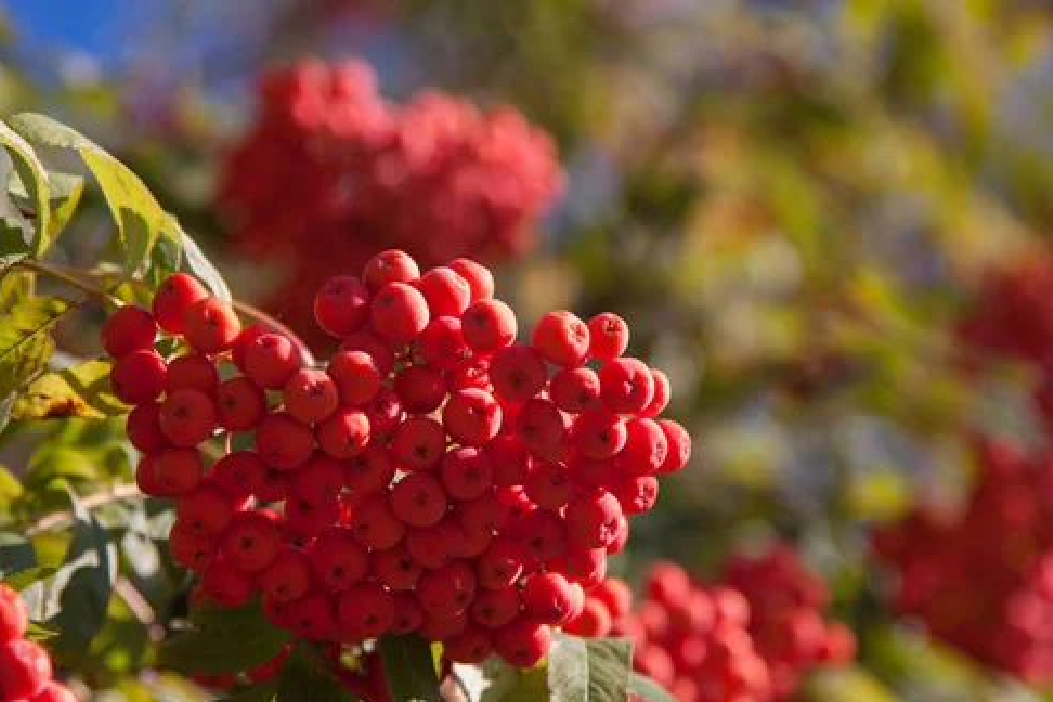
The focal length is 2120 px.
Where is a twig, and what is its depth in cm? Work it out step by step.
Position in the image: (85, 503)
Endpoints: (24, 531), (135, 486)
Span in pixels = √((135 - 24)² + (531 - 486)²) = 120 px
Real span ≈ 2.2 cm
Depth = focal length · real span / span in pixels = 2120 · 2.2 / 120 = 38.9 cm
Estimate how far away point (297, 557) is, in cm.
34.0
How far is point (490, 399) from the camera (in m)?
0.336
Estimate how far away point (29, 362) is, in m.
0.344
